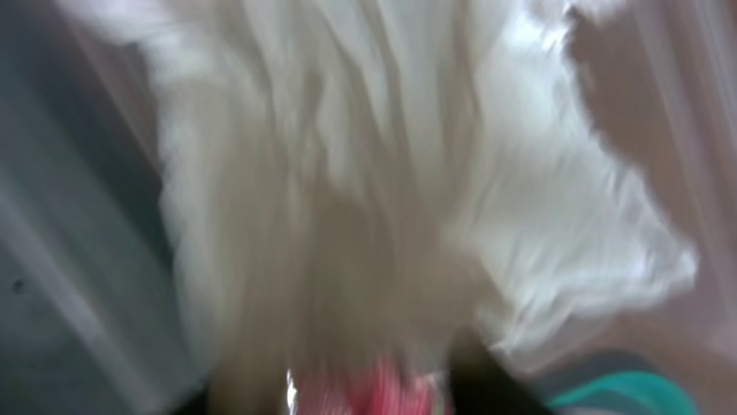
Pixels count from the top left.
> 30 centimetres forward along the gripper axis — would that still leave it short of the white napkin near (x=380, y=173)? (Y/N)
N.
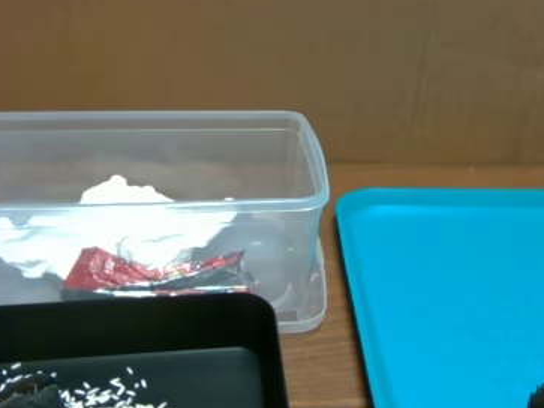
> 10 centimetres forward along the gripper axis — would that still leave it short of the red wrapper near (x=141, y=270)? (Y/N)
Y.
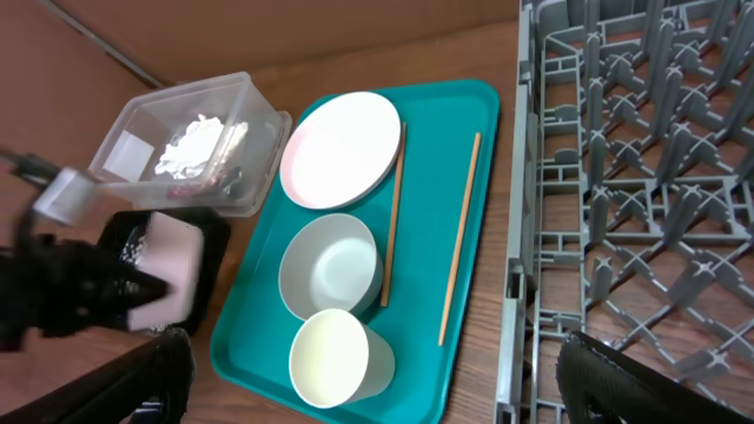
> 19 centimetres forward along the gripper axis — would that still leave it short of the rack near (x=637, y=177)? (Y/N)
Y.
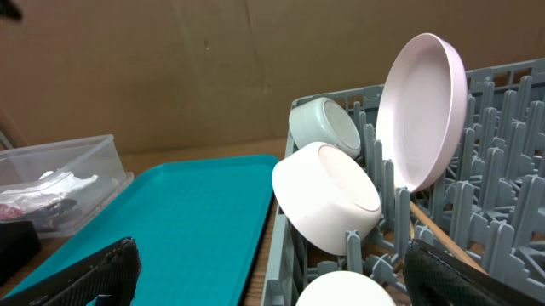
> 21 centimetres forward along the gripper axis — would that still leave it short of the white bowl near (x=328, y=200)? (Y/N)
N.
